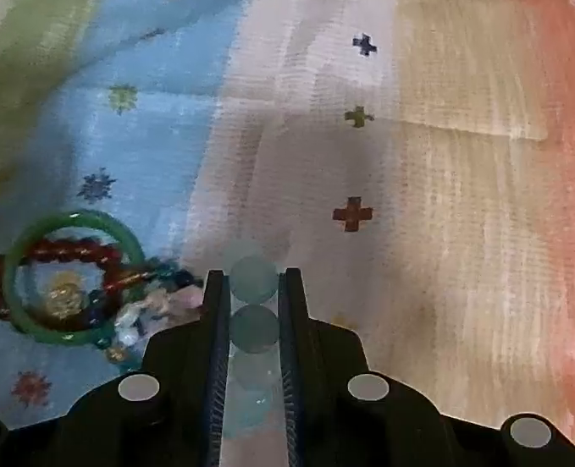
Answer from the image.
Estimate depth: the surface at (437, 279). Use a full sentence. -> The surface at (437, 279) has a depth from the camera of 244 millimetres.
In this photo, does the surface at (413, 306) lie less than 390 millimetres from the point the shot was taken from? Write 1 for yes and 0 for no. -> 1
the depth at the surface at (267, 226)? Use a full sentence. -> Relative to the camera, the surface at (267, 226) sits at a depth of 259 millimetres.
